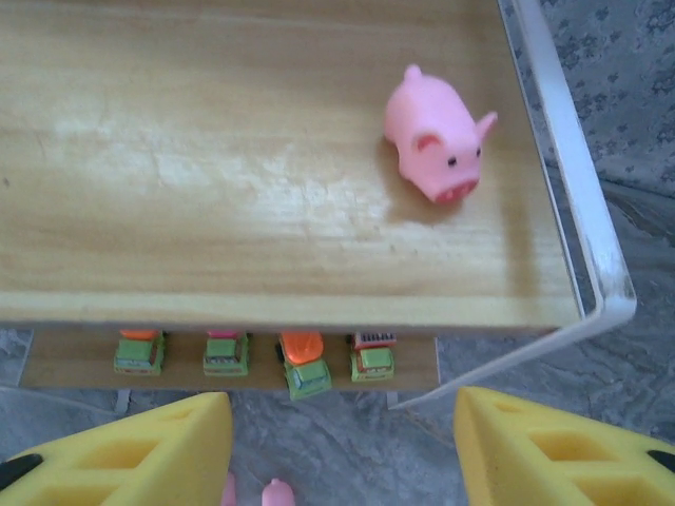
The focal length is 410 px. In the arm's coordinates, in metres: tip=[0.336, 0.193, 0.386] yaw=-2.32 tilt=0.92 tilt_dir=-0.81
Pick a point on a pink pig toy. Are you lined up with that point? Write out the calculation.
Pink pig toy: pixel (432, 129)
Going straight down, the gripper lands at: (317, 454)
Gap right in the picture ≈ 0.031 m
Gap up in the picture ≈ 0.088 m
Picture right, in the arm's axes = (cos(yaw), sin(yaw)) = (cos(-2.32), sin(-2.32)) = (-0.681, -0.732)
Picture up, in the arm's axes = (-sin(yaw), cos(yaw)) = (0.732, -0.681)
Move = gap right · picture right + gap up · picture up = 0.031 · (-0.681, -0.732) + 0.088 · (0.732, -0.681) = (0.043, -0.083) m
Goal = tip + move = (0.336, 0.193) + (0.043, -0.083) = (0.379, 0.110) m
Distance to move = √(0.043² + (-0.083)²) = 0.093 m
Lined up (within 0.02 m)? 0.093 ≥ 0.02, so no
